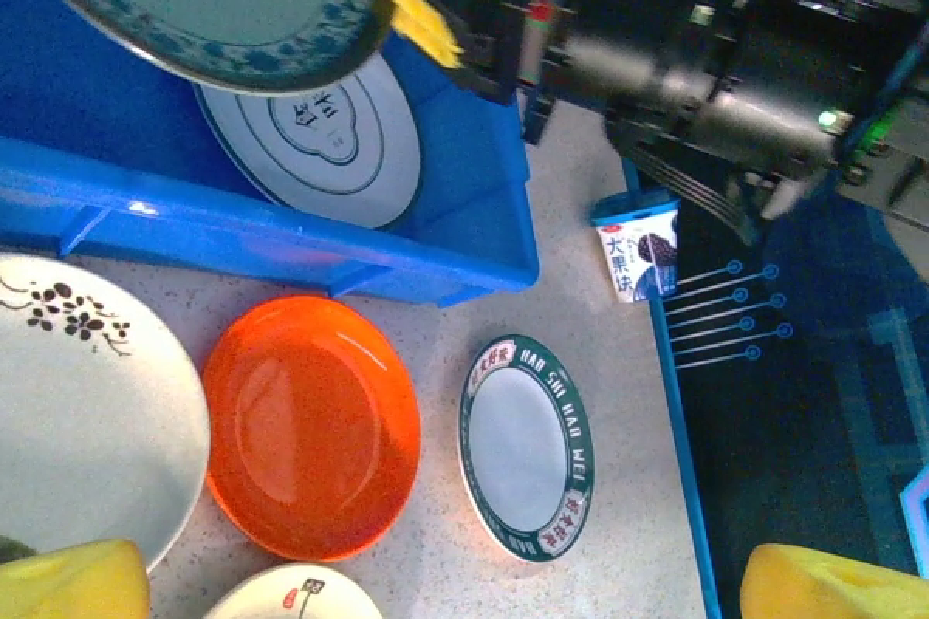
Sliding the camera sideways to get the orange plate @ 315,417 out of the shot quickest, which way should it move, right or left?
right

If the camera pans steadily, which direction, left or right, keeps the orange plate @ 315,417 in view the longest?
left

